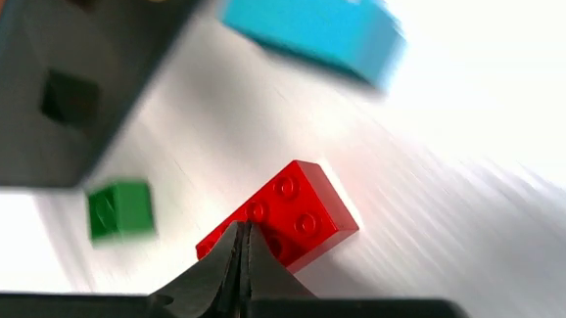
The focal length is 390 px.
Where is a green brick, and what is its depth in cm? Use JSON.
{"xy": [119, 209], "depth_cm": 20.3}
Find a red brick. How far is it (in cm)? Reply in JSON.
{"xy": [310, 212], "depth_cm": 13.6}
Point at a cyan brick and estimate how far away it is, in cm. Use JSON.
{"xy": [315, 22], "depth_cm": 12.6}
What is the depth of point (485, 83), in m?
0.122
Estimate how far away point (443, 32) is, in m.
0.130
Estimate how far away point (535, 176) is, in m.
0.113
